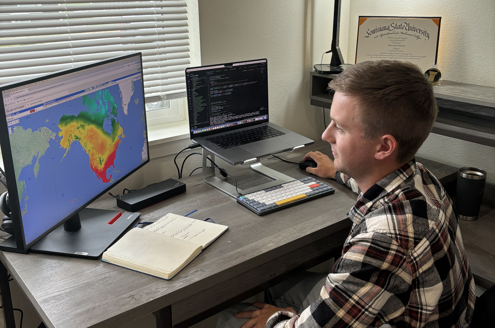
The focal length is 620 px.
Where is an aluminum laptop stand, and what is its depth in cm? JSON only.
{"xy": [231, 187], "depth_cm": 186.4}
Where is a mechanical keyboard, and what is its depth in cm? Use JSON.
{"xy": [284, 195], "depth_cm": 178.4}
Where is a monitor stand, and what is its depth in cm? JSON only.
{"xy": [86, 233], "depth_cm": 159.0}
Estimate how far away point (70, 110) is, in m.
1.48
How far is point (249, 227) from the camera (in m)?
1.65
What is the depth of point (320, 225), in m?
1.65
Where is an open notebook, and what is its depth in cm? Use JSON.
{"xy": [164, 246], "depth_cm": 152.2}
